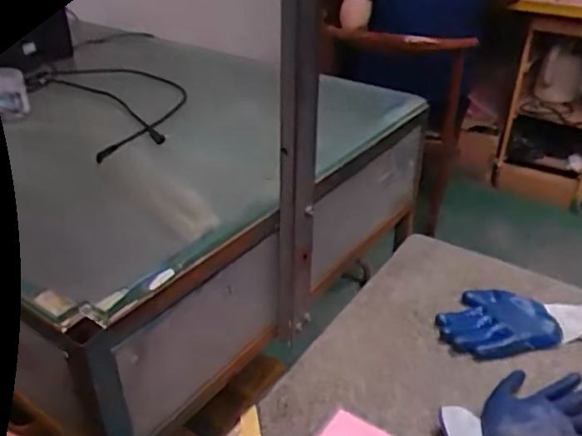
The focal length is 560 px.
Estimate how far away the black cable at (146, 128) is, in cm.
83.2
